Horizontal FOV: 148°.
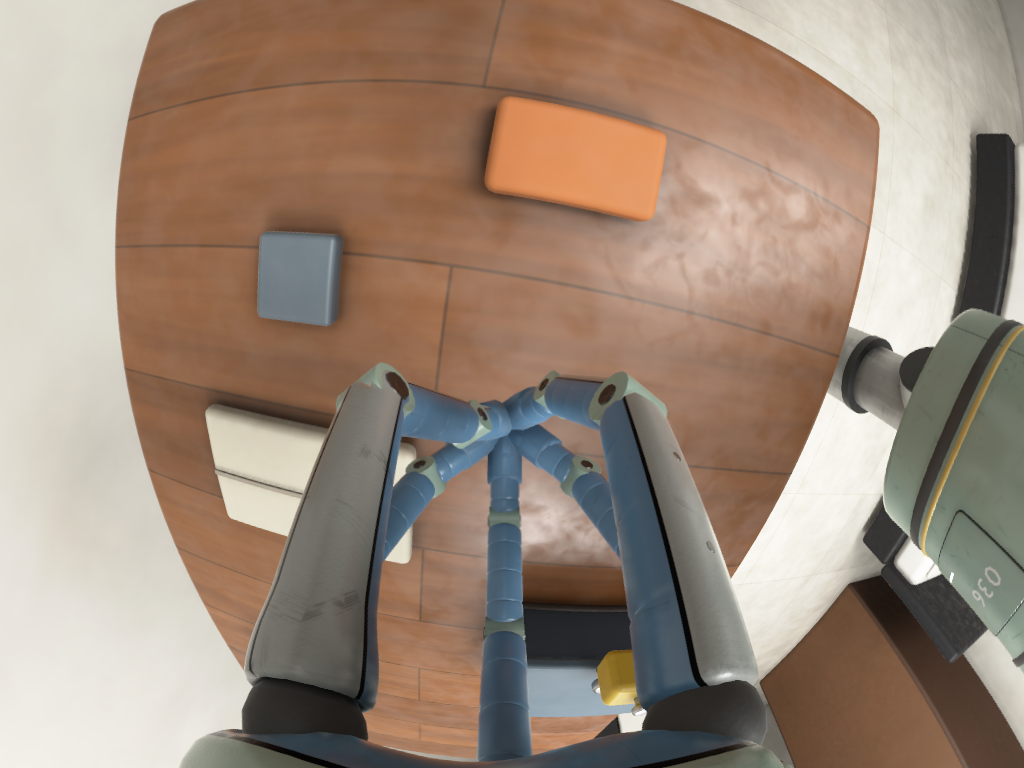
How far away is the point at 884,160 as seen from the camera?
2.951 feet

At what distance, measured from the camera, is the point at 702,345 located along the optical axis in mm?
305

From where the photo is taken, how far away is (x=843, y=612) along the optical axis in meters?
1.736

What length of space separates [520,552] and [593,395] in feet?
0.268

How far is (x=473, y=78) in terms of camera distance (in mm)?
229

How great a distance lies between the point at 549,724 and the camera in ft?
1.891

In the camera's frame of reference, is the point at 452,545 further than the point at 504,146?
Yes

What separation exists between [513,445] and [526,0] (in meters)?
0.321

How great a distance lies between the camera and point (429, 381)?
0.314 m

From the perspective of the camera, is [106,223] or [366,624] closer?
[366,624]

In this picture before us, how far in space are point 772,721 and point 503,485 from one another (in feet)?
15.896

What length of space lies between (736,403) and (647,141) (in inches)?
9.39

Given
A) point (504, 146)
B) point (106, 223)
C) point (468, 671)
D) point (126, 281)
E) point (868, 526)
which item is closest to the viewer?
point (504, 146)

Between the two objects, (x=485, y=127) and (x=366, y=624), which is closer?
(x=366, y=624)

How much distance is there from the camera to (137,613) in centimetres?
37.1

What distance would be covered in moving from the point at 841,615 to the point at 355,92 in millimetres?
3394

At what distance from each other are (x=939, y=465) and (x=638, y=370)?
32.5 centimetres

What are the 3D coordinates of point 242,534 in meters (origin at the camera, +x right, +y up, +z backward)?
(-0.329, -0.184, -0.382)

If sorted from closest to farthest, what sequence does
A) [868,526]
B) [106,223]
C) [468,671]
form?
[106,223] → [468,671] → [868,526]

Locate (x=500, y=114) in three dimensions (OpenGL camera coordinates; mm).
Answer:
(-8, 177, -218)

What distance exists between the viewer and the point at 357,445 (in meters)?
0.064

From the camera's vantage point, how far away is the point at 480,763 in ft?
0.089

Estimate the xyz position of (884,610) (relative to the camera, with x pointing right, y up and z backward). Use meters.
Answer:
(2.496, -1.518, -1.487)
